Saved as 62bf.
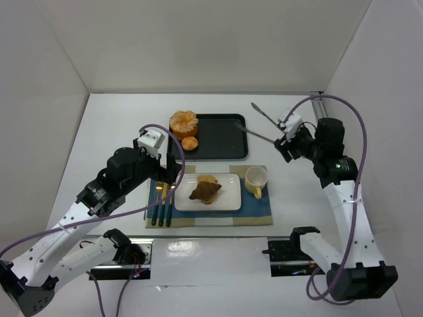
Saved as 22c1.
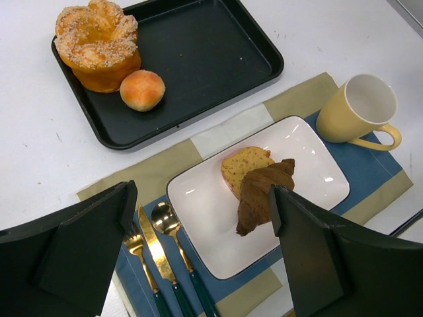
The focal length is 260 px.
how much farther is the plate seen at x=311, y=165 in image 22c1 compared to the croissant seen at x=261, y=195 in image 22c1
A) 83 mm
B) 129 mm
A
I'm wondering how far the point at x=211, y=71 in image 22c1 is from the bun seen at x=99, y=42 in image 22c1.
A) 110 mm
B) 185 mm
B
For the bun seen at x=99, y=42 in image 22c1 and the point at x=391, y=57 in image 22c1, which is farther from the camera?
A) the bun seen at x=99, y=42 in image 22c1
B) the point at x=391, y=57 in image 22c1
B
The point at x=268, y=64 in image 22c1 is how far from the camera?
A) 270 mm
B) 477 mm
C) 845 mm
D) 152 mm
B
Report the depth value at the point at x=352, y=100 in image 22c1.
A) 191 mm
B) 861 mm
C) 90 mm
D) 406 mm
D
